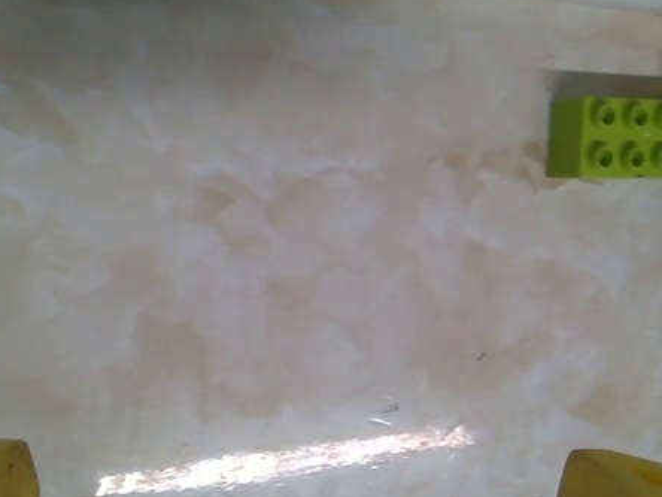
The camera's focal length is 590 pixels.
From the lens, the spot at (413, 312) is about 0.238 meters away.
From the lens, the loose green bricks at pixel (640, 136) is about 0.242 meters away.
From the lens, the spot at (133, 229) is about 0.197 meters away.
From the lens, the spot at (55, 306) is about 0.191 meters away.
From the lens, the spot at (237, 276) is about 0.212 meters away.
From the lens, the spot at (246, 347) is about 0.216 meters away.
